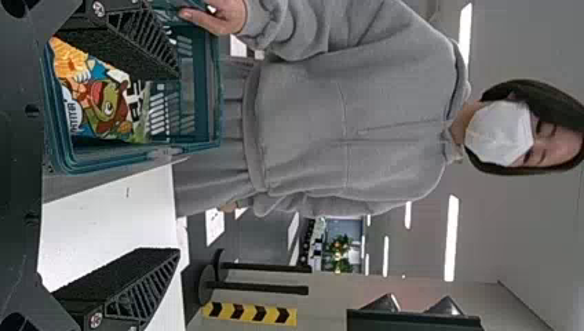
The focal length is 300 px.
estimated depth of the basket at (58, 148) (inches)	9
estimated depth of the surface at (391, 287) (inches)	114
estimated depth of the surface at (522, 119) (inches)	24
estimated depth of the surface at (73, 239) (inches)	15
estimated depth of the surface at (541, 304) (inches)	92
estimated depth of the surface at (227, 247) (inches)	121
